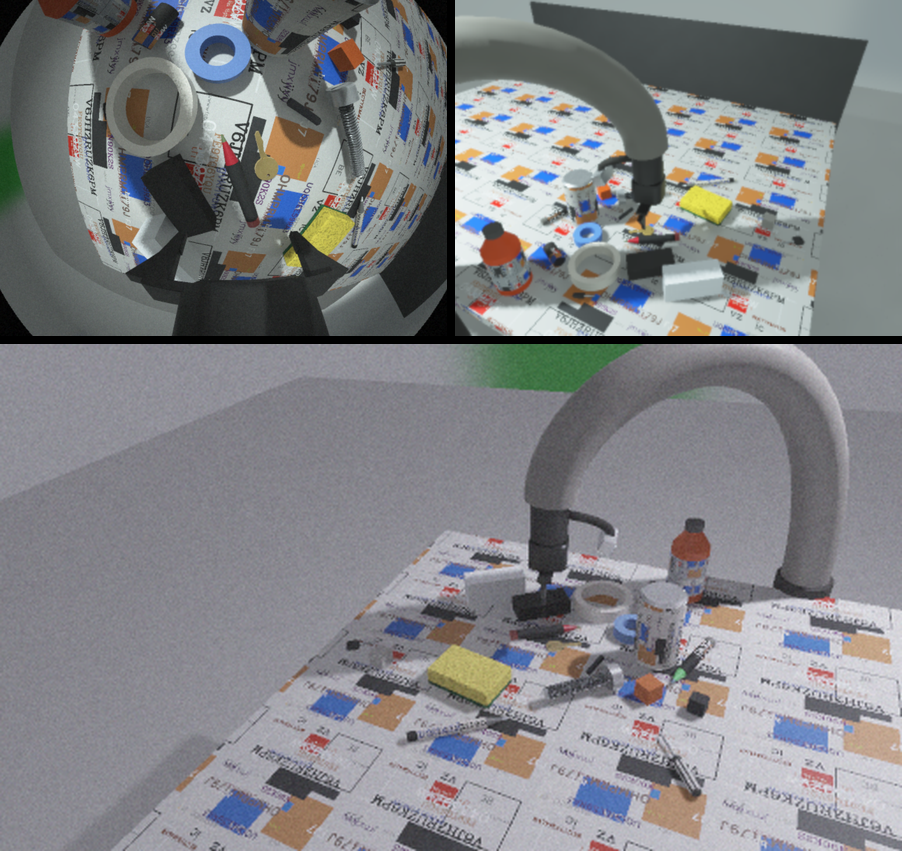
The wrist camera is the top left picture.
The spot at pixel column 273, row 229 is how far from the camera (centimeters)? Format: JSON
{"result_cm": 20.8}

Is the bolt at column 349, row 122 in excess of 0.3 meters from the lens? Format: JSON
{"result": false}

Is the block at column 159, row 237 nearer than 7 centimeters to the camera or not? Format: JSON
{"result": false}

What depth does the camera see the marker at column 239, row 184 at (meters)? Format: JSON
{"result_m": 0.164}

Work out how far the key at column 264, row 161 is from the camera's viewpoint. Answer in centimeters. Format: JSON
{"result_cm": 16.8}

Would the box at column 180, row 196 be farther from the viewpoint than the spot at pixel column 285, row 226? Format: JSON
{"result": false}

